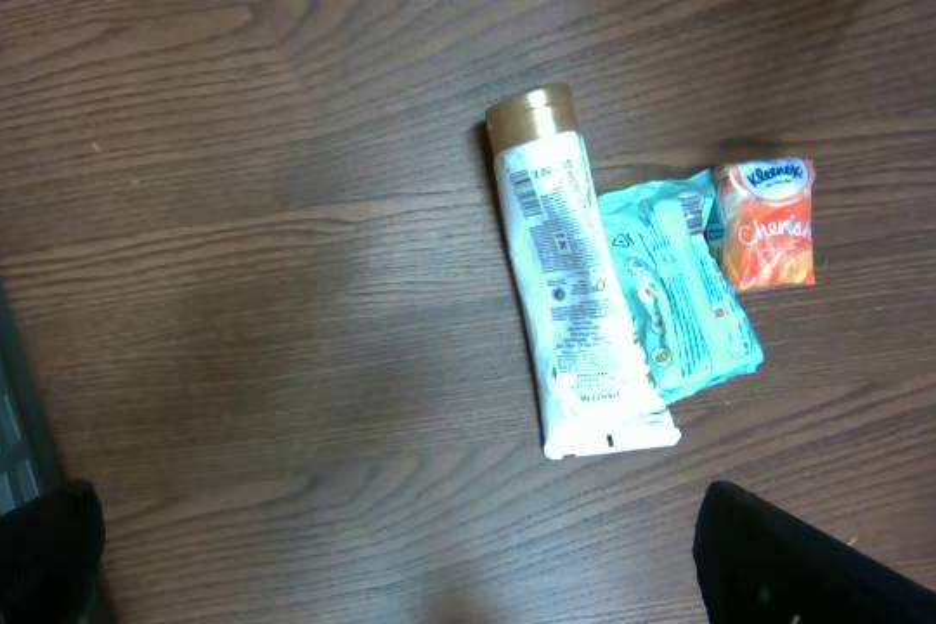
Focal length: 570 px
Check the distance from my fingertips to the gold cap. Answer in centimeters. Tell me briefly. Something like 25.4 cm.
Check the distance from my fingertips to the teal packet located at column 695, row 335. Answer in centimeters. Tell me briefly. Something like 28.5 cm.
Check the distance from my fingertips to the orange sachet. Answer in centimeters. Tell me briefly. Something like 31.0 cm.
